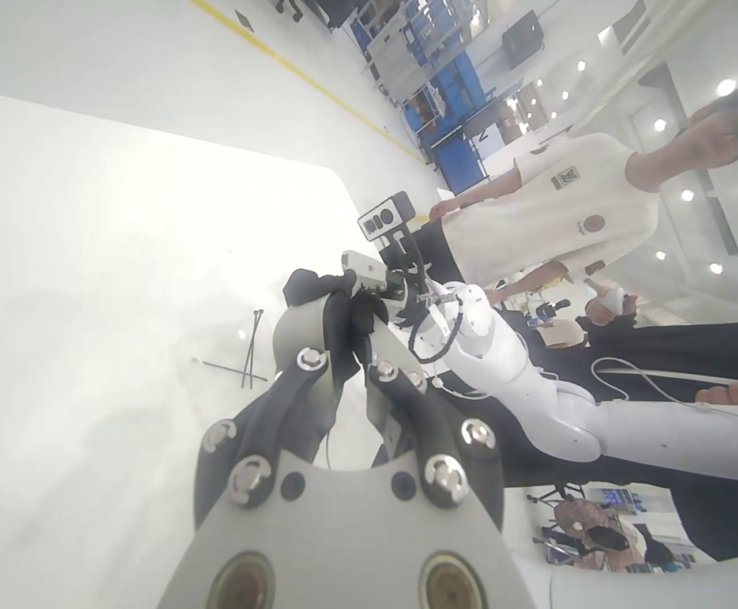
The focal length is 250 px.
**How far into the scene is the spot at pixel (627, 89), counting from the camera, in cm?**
416.3

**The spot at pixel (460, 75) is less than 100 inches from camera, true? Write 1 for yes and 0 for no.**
0

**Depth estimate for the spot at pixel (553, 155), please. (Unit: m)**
0.857

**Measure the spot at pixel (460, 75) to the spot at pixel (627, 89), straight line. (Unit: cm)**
272.8

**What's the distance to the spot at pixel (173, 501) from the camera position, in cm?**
23.1

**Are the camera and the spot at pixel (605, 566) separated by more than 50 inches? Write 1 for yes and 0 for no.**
1

